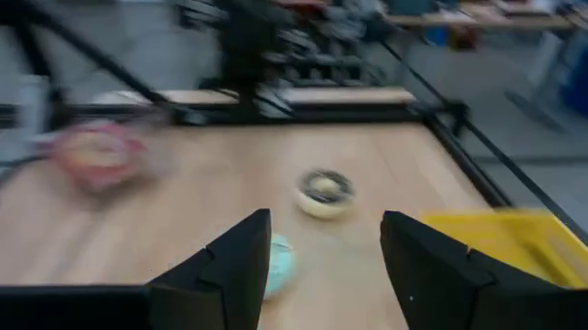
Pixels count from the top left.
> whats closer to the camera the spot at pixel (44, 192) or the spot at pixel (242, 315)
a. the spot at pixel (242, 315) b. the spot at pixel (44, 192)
a.
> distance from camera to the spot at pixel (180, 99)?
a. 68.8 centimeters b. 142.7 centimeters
a.
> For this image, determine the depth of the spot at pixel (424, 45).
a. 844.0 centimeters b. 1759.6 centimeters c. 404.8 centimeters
c.
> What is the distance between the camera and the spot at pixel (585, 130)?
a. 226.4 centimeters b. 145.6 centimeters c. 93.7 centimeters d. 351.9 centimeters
a.
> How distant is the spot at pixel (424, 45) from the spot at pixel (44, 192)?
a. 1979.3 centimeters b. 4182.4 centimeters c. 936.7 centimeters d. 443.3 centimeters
d.
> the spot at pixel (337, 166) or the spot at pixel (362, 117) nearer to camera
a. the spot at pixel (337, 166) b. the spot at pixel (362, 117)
a.
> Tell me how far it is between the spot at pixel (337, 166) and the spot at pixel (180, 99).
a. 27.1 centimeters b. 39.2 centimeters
b.
